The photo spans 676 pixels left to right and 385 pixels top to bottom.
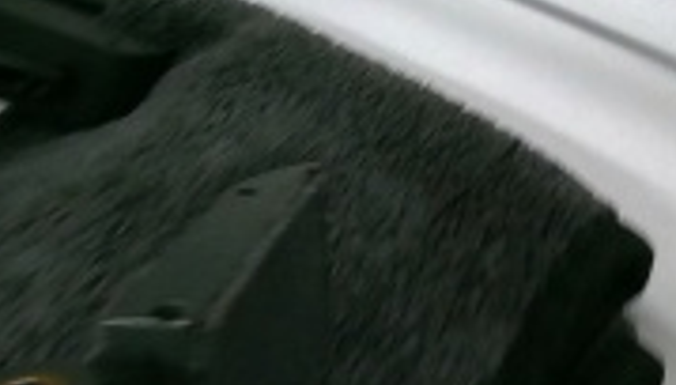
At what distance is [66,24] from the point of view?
0.182 metres

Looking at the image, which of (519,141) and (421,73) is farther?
(421,73)

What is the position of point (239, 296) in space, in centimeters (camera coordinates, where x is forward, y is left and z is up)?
(7.4, 0.8, -0.9)

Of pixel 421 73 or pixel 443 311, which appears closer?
pixel 443 311

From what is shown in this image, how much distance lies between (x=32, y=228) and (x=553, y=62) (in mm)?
108

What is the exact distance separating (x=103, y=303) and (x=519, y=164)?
0.069m

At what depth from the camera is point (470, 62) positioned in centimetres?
18.4

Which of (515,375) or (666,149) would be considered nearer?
(515,375)

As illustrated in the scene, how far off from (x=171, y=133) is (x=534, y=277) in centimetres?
8.0

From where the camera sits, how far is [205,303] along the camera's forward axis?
0.072 meters

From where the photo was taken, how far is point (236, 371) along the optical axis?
74mm

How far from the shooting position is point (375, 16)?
0.664ft

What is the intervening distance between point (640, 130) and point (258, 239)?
103 millimetres

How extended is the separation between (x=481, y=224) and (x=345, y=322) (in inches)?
1.05

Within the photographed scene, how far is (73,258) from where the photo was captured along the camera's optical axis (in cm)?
14.9

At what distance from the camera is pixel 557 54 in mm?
176

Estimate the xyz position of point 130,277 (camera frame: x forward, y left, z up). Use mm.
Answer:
(141, 32, -13)

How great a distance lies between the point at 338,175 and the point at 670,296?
0.063 metres

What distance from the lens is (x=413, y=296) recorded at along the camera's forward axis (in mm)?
132

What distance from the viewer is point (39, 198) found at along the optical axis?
170mm

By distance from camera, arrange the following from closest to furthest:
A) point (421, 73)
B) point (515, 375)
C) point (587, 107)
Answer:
point (515, 375) → point (587, 107) → point (421, 73)

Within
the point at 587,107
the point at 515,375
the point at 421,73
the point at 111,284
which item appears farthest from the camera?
the point at 421,73

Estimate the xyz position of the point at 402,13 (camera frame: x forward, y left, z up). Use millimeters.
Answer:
(200, -16, 44)
